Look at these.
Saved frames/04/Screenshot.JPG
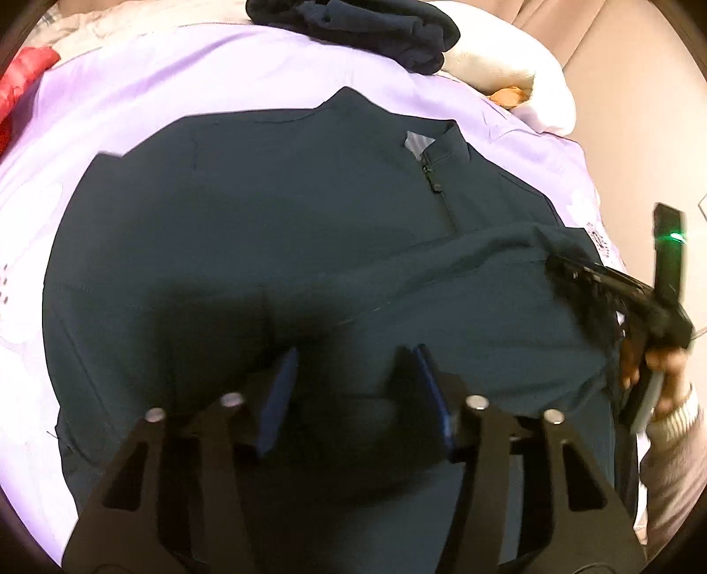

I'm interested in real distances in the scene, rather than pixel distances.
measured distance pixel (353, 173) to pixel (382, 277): 9.3 centimeters
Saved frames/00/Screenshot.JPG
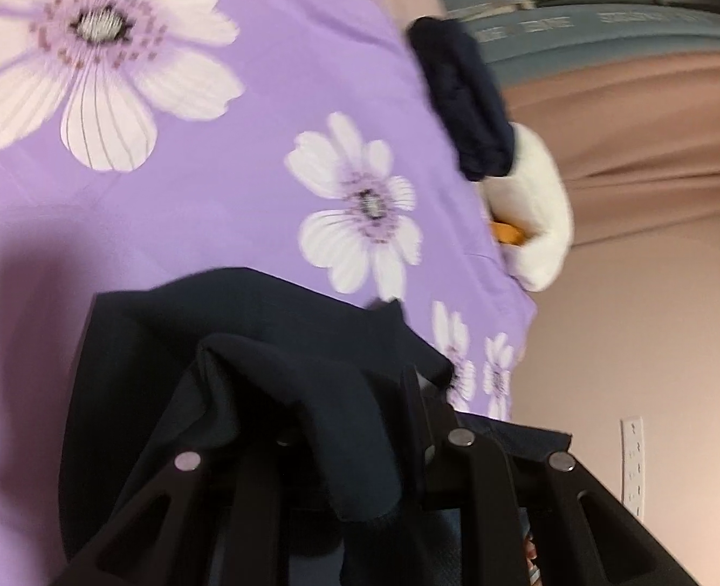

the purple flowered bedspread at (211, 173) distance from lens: 20.0 centimeters
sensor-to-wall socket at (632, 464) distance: 78.2 centimeters
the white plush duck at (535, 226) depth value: 71.4 centimeters
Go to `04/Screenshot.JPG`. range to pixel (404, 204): 20.3 centimeters
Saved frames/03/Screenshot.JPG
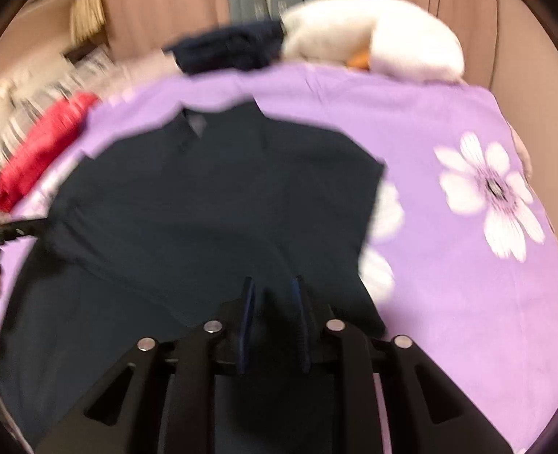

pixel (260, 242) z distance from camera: 18.0 centimeters
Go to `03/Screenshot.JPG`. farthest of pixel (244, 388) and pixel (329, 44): pixel (329, 44)
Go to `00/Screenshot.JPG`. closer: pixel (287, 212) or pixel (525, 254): pixel (287, 212)
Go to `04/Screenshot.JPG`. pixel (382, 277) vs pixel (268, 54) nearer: pixel (382, 277)
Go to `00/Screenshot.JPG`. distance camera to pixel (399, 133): 46.0 centimeters
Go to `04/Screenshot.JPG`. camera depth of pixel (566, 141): 45.3 centimeters
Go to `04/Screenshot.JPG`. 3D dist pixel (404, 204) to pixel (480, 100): 33.7 centimeters
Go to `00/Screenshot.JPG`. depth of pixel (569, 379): 114.2 centimeters
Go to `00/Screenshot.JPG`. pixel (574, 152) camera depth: 108.1 centimeters
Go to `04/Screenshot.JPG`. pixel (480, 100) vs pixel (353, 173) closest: pixel (353, 173)
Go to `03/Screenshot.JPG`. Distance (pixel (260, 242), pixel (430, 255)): 16.1 centimeters
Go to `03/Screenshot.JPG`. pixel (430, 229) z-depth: 19.6 centimeters
